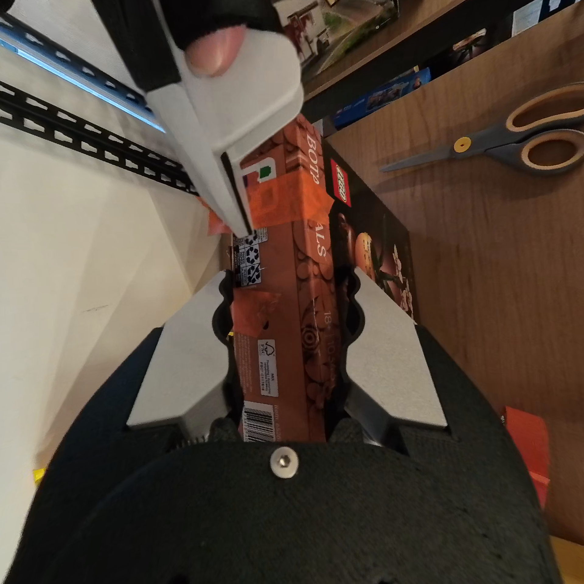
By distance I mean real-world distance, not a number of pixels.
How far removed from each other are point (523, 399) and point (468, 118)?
324mm

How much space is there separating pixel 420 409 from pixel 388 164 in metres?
0.370

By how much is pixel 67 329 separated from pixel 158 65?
431mm

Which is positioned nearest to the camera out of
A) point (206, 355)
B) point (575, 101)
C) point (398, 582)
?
point (398, 582)

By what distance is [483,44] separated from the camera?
0.592m

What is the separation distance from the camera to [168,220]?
49.8cm

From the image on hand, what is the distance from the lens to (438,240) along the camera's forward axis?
1.015 feet

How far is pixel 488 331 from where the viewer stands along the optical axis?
27.6cm

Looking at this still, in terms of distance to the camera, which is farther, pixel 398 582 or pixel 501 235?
pixel 501 235

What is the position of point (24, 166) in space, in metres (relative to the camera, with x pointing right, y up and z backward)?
(-0.372, 0.175, -0.341)

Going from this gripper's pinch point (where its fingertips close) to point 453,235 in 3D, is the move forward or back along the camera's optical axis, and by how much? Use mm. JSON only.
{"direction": "forward", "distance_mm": 147}

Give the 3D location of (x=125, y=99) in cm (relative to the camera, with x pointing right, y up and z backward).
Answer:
(-30.1, 34.8, -44.3)

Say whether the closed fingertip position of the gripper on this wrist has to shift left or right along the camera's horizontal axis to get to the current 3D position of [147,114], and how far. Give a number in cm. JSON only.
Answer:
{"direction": "left", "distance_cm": 27.9}

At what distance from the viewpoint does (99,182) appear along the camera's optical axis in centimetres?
40.9

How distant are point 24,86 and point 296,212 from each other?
0.513 meters

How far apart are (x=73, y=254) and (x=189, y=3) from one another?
1.402ft

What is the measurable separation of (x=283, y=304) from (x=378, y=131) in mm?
365

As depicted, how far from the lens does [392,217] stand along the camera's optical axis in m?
0.243

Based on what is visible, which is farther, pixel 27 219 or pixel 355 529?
pixel 27 219

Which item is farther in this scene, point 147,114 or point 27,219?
point 147,114

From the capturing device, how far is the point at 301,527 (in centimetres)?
4.2

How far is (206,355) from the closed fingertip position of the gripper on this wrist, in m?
0.086

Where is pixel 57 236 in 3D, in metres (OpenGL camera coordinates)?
(-0.350, 0.082, -0.365)

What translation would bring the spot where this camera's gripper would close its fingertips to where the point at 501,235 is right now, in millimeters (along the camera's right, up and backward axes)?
(233, 49, -119)

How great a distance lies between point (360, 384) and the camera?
0.070 metres

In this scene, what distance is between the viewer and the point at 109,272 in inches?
16.36

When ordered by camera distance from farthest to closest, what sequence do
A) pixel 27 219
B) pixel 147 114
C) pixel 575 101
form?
1. pixel 147 114
2. pixel 27 219
3. pixel 575 101
